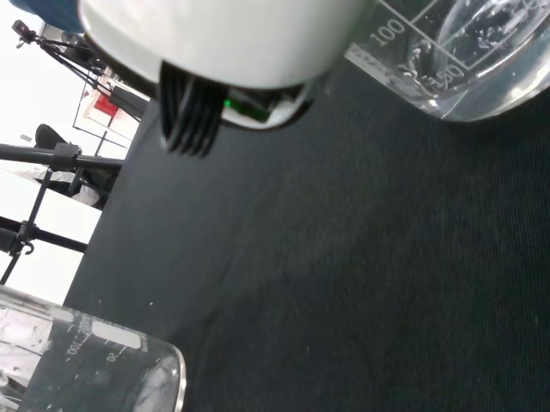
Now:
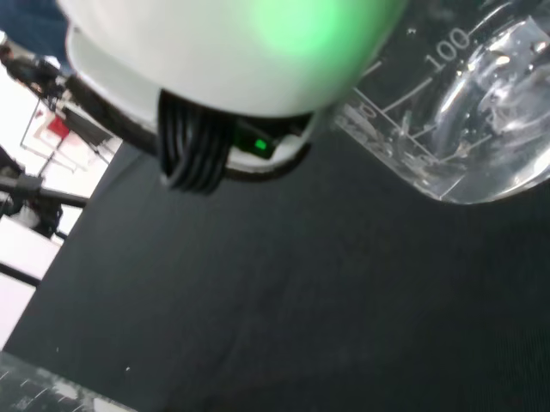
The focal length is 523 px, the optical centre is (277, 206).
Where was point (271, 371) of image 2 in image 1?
[261, 277]
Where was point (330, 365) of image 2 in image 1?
[309, 259]
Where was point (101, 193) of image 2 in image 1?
[133, 152]
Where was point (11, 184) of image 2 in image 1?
[50, 154]
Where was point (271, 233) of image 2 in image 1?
[264, 150]
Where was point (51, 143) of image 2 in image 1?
[101, 122]
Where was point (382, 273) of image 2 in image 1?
[357, 160]
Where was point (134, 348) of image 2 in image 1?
[155, 283]
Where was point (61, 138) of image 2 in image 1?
[111, 116]
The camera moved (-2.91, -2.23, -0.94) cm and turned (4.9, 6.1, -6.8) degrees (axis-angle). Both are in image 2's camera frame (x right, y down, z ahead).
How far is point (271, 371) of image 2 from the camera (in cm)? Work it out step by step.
Match in image 1: (261, 277)
Lens distortion: small
Without the rotation = (261, 277) rotated by (-4.9, -6.1, 6.8) degrees = (193, 318)
Shift in x = 193 - 271 = -78 px
Pixels from centre = 193 - 277 = -84 px
Depth = (focal length × move right - pixels from centre × move ahead) / shift = (523 × (-2.91) - (-84) × (-0.94)) / (-78) = (-1521.93 - 78.96) / (-78) = -1600.89 / (-78) = 20.5 cm
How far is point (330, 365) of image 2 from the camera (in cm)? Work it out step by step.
Match in image 1: (309, 259)
Lens distortion: small
Without the rotation = (309, 259) rotated by (-4.9, -6.1, 6.8) degrees = (244, 305)
Shift in x = 244 - 330 = -86 px
Pixels from centre = 244 - 277 = -33 px
Depth = (focal length × move right - pixels from centre × move ahead) / shift = (523 × (-2.91) - (-33) × (-0.94)) / (-86) = (-1521.93 - 31.02) / (-86) = -1552.95 / (-86) = 18.1 cm
